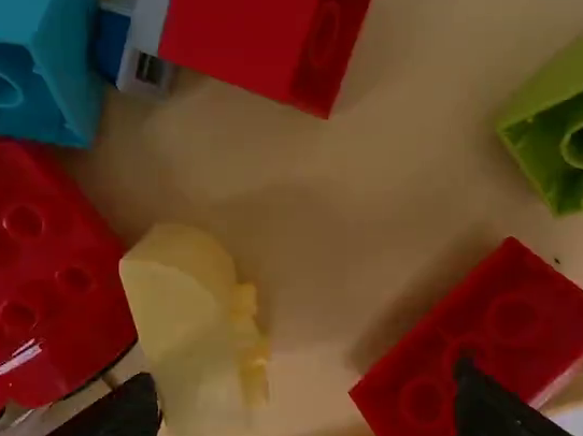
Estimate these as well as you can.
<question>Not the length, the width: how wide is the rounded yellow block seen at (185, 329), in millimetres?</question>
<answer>30mm</answer>
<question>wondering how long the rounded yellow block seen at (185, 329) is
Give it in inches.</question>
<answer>2.1in</answer>
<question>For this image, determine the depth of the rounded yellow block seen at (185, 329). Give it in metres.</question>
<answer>0.093m</answer>
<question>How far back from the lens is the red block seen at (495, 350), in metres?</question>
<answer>0.106m</answer>
